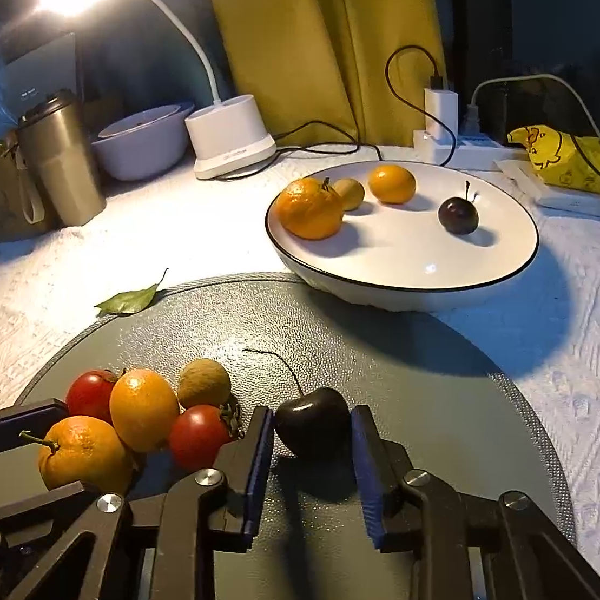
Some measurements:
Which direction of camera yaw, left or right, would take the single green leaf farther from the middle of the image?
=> right
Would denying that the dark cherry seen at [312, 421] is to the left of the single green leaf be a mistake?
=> no
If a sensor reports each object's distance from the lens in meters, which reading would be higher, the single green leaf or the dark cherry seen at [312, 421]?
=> the single green leaf
